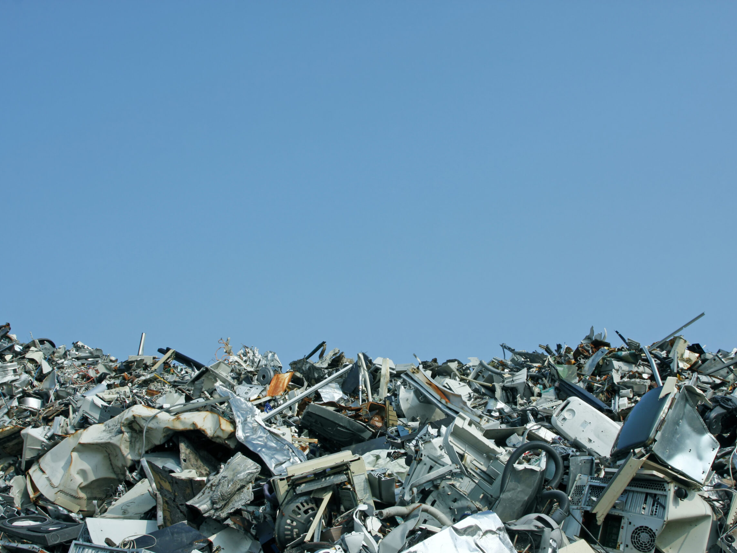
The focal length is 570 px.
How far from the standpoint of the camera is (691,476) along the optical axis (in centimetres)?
495

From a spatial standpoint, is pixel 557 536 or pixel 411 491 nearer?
pixel 557 536

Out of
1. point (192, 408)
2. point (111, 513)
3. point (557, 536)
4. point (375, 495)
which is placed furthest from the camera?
point (192, 408)

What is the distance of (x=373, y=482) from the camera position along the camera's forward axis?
573 centimetres

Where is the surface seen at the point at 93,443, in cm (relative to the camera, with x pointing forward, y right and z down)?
(748, -362, 220)

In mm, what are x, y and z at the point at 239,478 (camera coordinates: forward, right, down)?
(5891, -1343, 2101)

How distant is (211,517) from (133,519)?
59.7 inches

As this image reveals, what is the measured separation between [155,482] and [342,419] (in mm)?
2495

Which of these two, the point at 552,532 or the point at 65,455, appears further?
the point at 65,455

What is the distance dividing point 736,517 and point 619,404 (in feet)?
14.7

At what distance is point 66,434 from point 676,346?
11369mm

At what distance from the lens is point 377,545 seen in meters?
4.60

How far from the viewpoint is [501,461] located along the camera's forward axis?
610cm

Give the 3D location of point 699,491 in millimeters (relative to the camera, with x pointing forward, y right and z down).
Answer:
(5134, 3022, 1962)

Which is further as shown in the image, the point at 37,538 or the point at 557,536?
the point at 37,538

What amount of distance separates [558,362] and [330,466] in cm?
881

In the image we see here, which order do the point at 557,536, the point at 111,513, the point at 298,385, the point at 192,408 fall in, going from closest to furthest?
1. the point at 557,536
2. the point at 111,513
3. the point at 192,408
4. the point at 298,385

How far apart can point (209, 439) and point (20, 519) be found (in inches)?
87.2

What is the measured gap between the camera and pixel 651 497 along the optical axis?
4966mm

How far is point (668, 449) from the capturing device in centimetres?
509

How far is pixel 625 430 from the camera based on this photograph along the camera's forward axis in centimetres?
560

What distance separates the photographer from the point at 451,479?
5.74 m

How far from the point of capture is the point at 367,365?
12054mm
